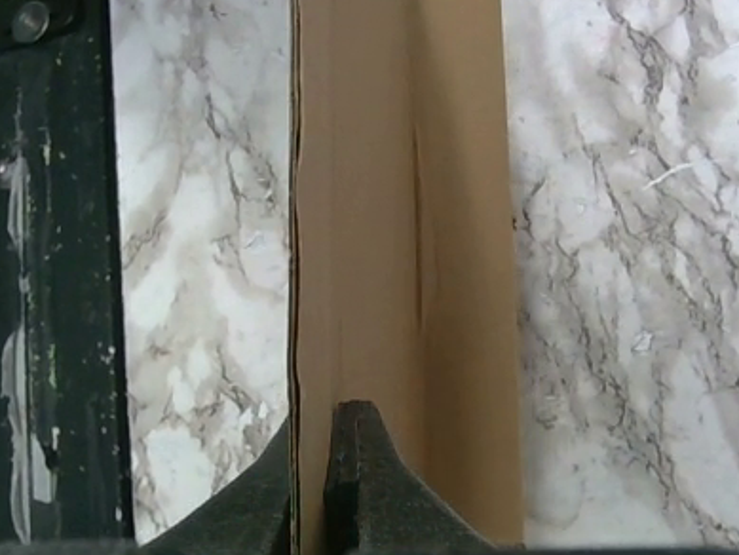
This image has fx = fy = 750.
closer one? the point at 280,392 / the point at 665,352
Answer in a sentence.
Of the two, the point at 280,392 and the point at 665,352, the one nearest the camera is the point at 665,352.
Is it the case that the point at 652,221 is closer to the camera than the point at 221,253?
Yep
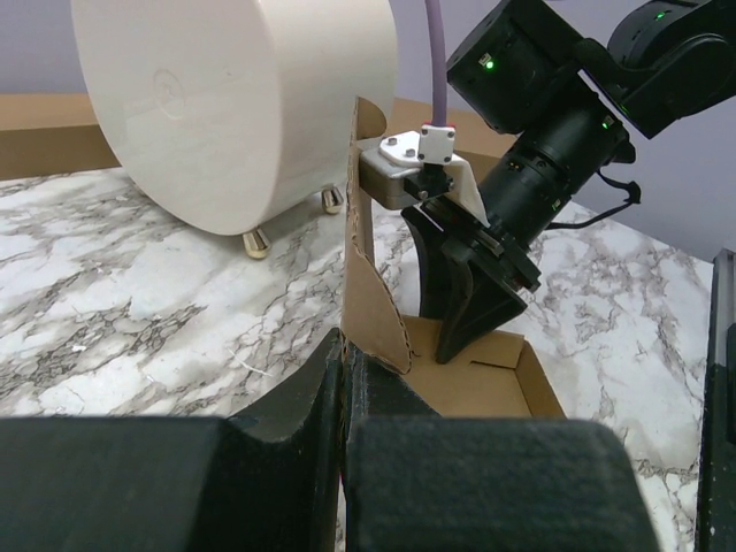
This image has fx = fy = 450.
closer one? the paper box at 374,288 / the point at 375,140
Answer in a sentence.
Of the two, the paper box at 374,288 and the point at 375,140, the one nearest the camera is the paper box at 374,288.
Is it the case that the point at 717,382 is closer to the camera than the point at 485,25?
Nope
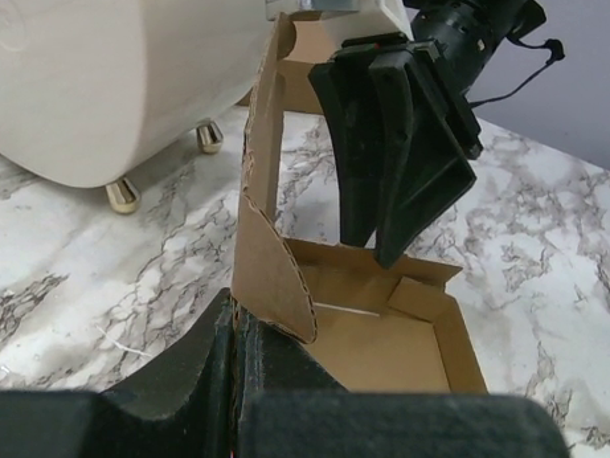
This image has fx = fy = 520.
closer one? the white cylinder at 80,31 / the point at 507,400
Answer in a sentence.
Of the two, the white cylinder at 80,31 and the point at 507,400, the one nearest the camera is the point at 507,400.
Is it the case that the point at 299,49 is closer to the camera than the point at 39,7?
Nope
